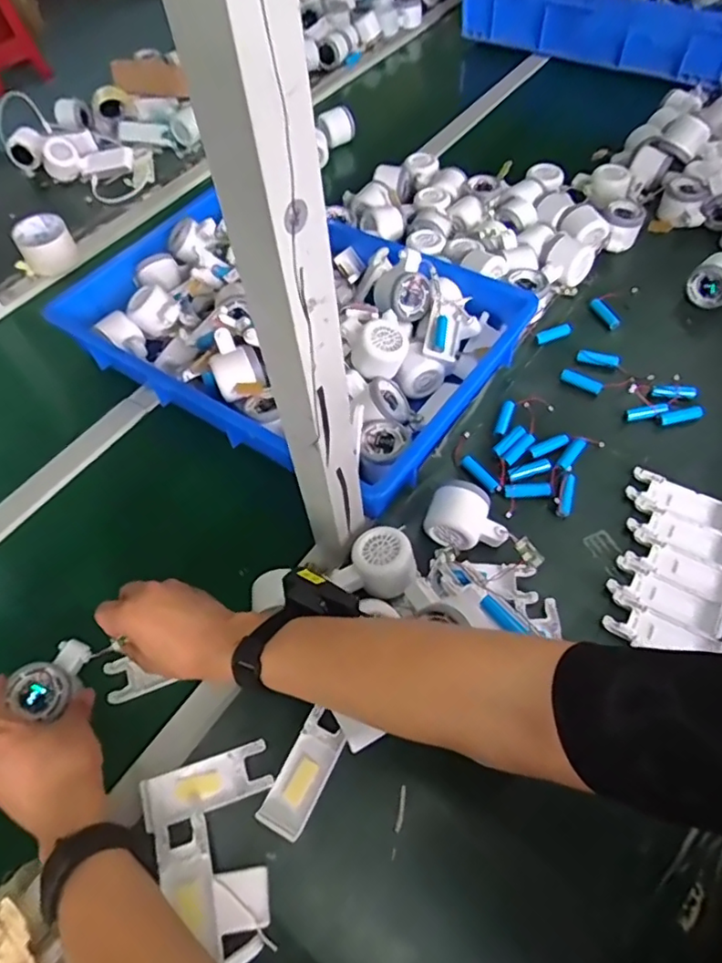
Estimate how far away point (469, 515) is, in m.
0.554
